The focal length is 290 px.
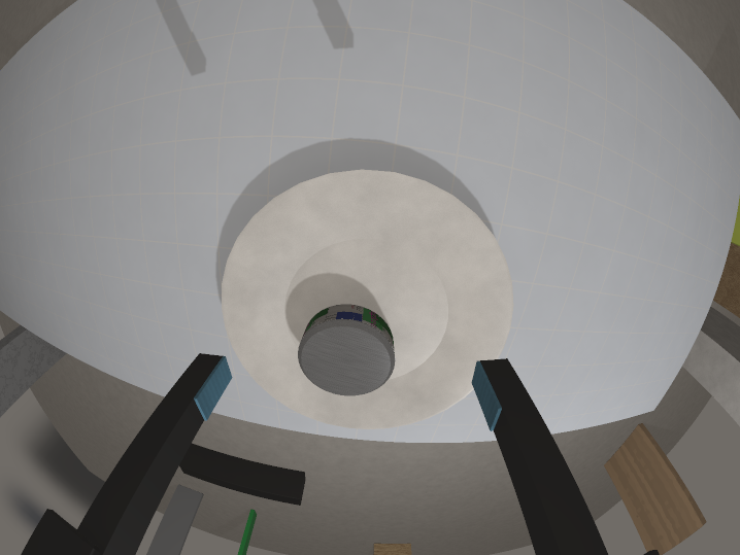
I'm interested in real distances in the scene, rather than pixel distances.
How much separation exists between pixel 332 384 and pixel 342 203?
15.7 cm

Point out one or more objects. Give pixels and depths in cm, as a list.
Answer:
- plate (379, 269): 24.3 cm
- can (347, 350): 23.2 cm

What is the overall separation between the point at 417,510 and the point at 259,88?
100.50 inches

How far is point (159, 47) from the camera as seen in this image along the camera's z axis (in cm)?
16.4

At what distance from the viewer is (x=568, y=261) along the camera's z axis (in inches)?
9.41

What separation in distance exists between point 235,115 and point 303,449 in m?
1.660

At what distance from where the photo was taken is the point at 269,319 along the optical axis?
0.259 meters

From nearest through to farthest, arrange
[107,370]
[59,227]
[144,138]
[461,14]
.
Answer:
[461,14]
[144,138]
[59,227]
[107,370]

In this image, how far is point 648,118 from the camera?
174mm

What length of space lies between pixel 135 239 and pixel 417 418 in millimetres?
365

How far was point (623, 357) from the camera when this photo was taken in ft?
0.944

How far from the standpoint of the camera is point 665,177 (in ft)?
0.642

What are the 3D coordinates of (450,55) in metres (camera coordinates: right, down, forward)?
(0.065, -0.178, 0.177)

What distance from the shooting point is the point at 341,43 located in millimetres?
176

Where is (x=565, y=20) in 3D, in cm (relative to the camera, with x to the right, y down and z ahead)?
(18.5, -24.4, 14.9)

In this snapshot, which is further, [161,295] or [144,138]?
[161,295]

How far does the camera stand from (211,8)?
0.505ft

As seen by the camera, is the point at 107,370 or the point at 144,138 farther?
the point at 107,370
